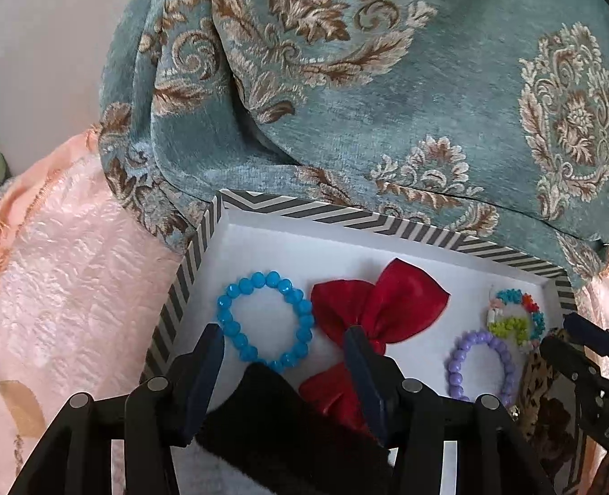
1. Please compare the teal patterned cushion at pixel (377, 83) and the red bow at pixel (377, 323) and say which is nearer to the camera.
The red bow
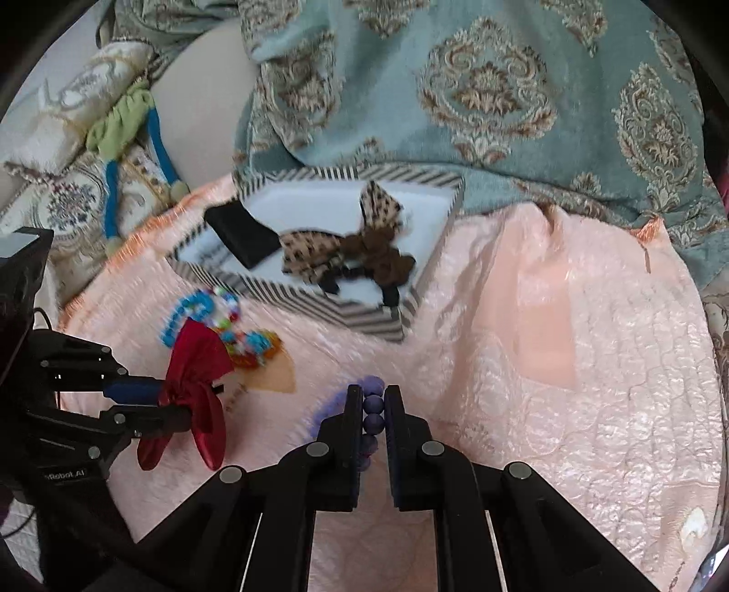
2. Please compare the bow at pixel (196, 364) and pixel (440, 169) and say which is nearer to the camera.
The bow at pixel (196, 364)
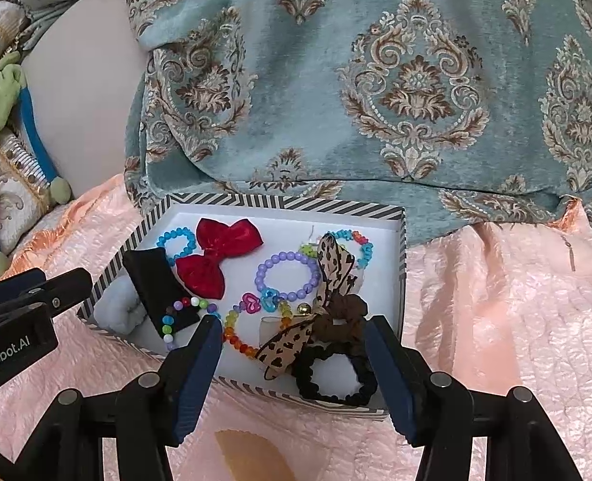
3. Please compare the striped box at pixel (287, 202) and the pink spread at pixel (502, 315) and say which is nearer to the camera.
The pink spread
